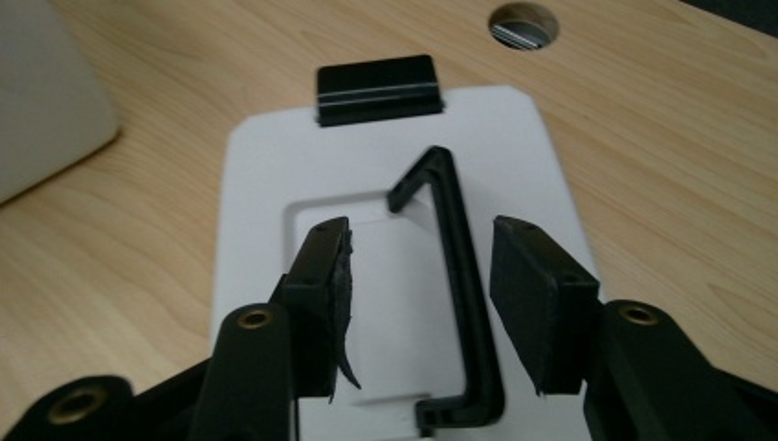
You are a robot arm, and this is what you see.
- gripper aperture needed for the ribbed black latch?
- 1.3 inches
- The ribbed black latch: how long?
- 2.6 inches
